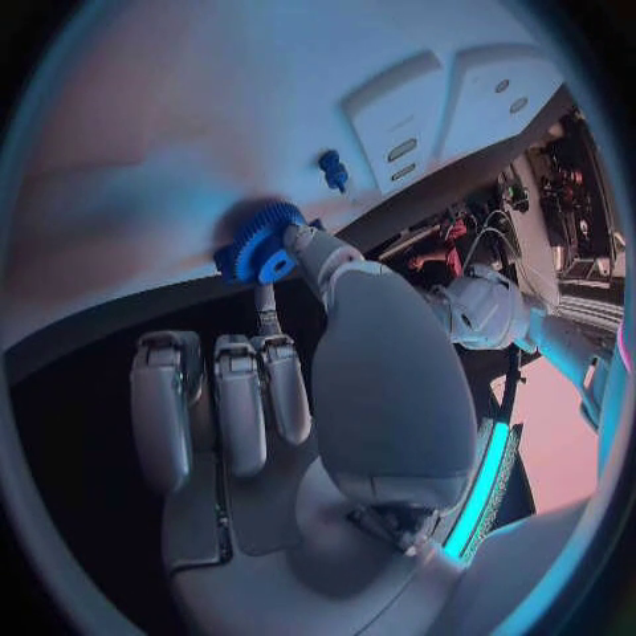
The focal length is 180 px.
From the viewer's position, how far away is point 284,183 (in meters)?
0.099

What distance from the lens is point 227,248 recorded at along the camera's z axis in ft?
0.430

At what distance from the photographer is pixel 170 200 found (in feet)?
0.198

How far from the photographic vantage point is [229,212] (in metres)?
0.097

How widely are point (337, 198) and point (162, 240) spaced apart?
0.140 meters

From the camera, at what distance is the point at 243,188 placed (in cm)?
8.5

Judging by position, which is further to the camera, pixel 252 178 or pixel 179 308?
pixel 179 308

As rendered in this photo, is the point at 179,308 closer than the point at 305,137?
No

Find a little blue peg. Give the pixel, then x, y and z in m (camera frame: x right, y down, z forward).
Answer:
[331,170], at (0.011, -0.070, 0.092)

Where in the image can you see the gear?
(263,245)

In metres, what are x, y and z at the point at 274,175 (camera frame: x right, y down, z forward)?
(-0.022, -0.065, 0.088)

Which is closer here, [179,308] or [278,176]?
[278,176]

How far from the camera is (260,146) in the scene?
0.212ft

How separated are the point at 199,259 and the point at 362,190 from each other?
0.154m

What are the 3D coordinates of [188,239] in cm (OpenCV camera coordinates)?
(-8.1, -4.1, 9.4)

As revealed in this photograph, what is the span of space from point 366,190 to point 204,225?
145 millimetres

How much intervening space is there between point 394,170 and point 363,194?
0.044m

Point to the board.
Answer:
[199, 121]

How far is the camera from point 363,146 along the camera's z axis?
83 mm

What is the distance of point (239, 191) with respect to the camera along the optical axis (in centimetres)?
8.5
